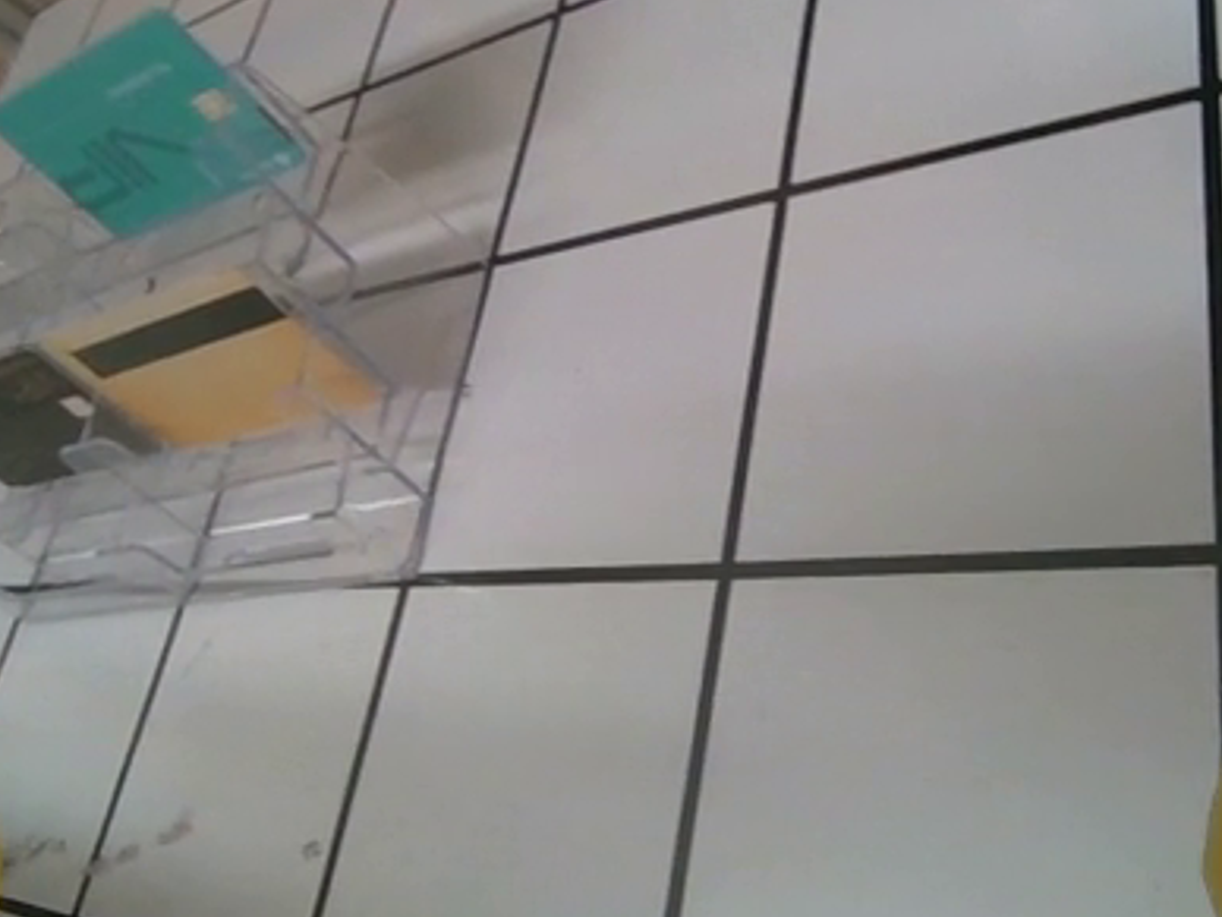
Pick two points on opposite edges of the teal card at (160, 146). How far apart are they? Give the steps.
Actual size ≈ 5.3 cm
Opposite edges: (71, 57), (218, 204)
Apparent size = sqrt((218 - 71)^2 + (204 - 57)^2) = 208 px
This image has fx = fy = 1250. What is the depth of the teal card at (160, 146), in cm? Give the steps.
Distance = focal length * actual size / apparent size = 1250 * 5.3 / 208 = 31.9 cm
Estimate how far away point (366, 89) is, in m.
0.479
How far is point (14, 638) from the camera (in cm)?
44.4
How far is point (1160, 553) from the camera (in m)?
0.215
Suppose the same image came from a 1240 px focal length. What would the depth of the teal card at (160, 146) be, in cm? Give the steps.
Distance = focal length * actual size / apparent size = 1240 * 5.3 / 208 = 31.6 cm
